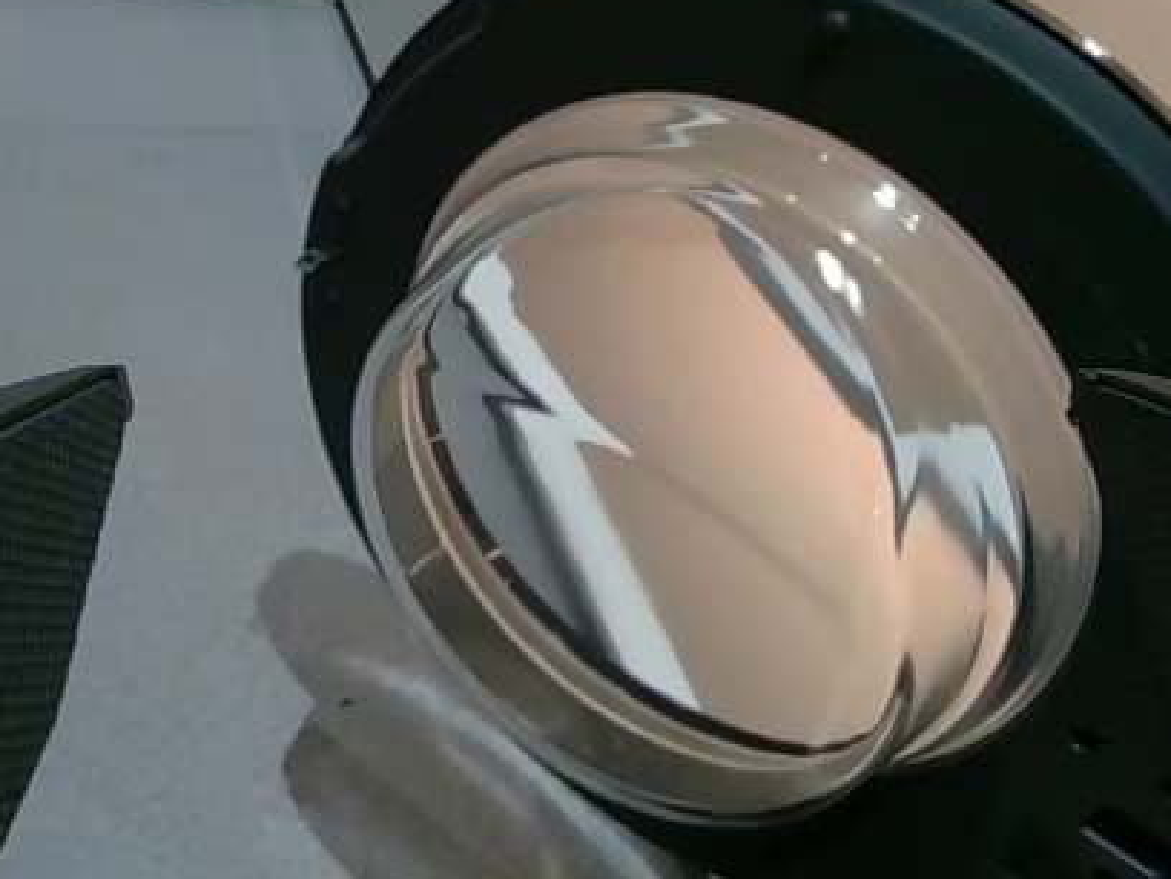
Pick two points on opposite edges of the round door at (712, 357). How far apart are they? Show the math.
Physical size ≈ 33.1 cm
Edge pixels: (322, 181), (1099, 533)
Size in the image = sqrt((1099 - 322)^2 + (533 - 181)^2) = 853 px
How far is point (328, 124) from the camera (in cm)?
145.5
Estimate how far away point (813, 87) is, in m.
0.34
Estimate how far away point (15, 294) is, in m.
1.05
